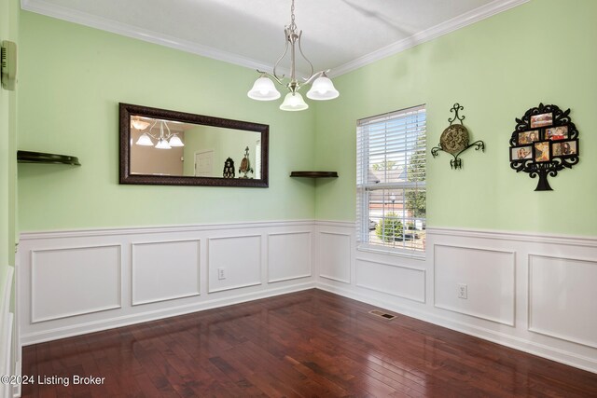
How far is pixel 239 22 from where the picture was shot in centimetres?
328

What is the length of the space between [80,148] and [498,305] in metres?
3.74

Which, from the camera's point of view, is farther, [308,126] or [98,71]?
[308,126]

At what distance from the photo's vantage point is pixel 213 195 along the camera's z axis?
392 centimetres

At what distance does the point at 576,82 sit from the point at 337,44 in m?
2.07

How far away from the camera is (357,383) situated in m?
2.35

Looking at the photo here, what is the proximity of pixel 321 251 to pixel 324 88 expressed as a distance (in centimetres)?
264

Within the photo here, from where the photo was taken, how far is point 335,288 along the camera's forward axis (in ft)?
14.7

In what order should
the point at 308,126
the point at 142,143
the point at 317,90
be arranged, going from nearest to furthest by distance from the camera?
the point at 317,90
the point at 142,143
the point at 308,126

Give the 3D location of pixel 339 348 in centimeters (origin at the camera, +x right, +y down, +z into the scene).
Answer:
(32, 117, 288)

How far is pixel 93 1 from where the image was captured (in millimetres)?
2941

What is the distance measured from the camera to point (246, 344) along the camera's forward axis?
2.95 metres

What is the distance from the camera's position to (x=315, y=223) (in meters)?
4.75

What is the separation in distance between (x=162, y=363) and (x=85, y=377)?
48cm

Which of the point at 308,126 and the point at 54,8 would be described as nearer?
the point at 54,8

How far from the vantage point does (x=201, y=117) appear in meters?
3.78

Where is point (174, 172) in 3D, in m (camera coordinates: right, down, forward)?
(-1.23, -0.26, 3.65)

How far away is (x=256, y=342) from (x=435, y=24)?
3.19 metres

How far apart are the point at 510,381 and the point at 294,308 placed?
2.08 m

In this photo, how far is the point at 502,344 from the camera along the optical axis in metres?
2.94

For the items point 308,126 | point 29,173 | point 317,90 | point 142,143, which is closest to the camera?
point 317,90

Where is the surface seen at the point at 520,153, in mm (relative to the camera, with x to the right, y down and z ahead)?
(1725, -356, 2861)
